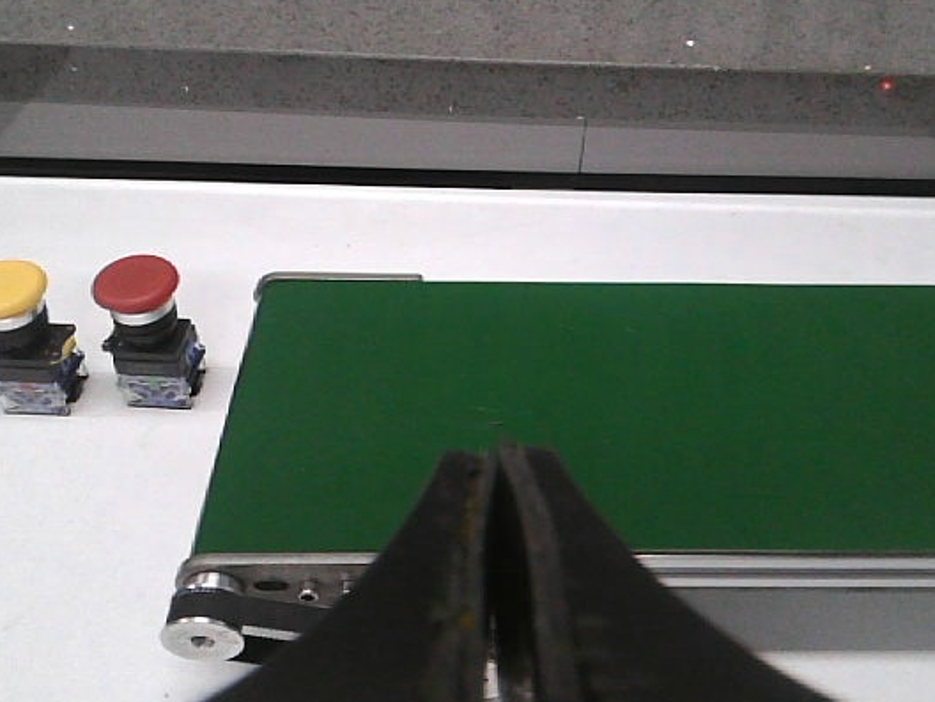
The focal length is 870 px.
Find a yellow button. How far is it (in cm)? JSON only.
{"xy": [6, 288], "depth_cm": 39.9}
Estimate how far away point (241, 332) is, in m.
0.490
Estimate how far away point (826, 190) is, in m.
0.618
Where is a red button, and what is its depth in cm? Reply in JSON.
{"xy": [140, 282], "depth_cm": 40.4}
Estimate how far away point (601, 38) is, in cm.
56.1
